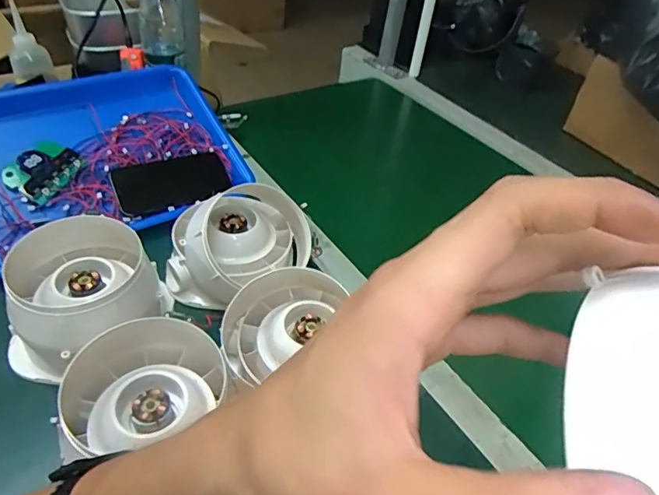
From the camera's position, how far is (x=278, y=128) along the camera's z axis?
33.42 inches

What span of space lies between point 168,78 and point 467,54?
733 millimetres

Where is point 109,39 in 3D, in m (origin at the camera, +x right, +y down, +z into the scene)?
(-0.330, -0.311, 0.720)

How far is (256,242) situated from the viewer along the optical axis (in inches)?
20.47

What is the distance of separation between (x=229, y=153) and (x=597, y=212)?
0.60m

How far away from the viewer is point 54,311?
1.267ft

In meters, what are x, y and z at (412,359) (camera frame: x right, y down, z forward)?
(0.022, 0.030, 0.135)

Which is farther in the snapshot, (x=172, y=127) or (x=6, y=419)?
(x=172, y=127)

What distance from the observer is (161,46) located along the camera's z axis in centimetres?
73.1

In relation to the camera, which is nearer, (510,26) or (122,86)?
(122,86)

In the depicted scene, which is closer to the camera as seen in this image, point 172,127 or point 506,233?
point 506,233

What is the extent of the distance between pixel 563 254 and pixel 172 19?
73.7cm

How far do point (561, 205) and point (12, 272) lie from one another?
48.2 centimetres

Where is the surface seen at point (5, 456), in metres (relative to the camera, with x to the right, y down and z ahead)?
(-0.274, 0.176, 0.412)

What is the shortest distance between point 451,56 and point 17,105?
0.91 metres

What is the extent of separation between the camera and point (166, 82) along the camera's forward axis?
703 mm

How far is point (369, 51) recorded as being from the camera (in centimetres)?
110.0

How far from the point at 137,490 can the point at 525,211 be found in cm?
17.6

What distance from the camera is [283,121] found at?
857 mm

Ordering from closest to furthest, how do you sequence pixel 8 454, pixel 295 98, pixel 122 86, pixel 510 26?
pixel 8 454
pixel 122 86
pixel 295 98
pixel 510 26

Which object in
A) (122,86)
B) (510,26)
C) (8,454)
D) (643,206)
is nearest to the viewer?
(643,206)

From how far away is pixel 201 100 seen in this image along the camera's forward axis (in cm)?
72.3

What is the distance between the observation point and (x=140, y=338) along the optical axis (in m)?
0.41
